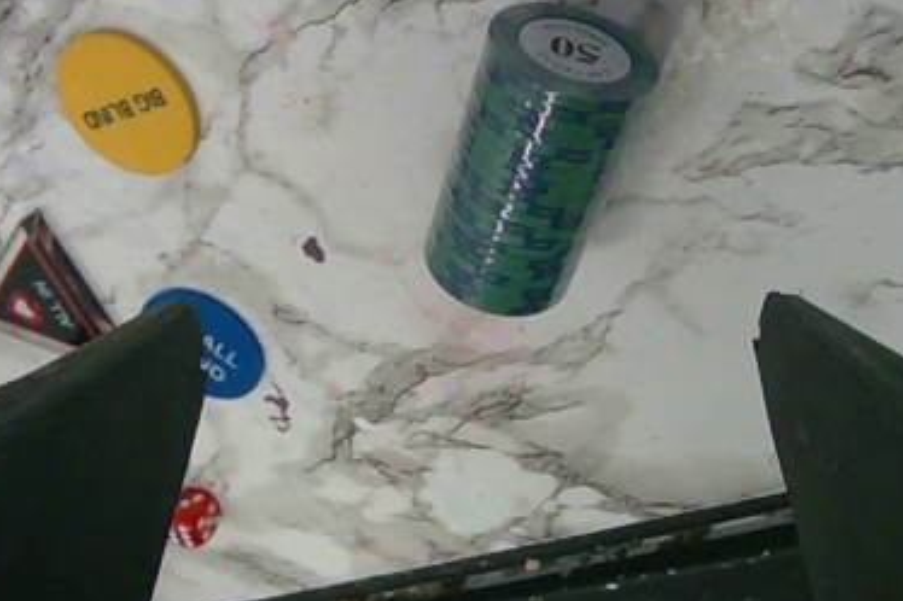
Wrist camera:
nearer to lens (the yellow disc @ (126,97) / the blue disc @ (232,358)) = the yellow disc
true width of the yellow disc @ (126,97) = 2 inches
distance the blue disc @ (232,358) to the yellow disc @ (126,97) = 4 inches
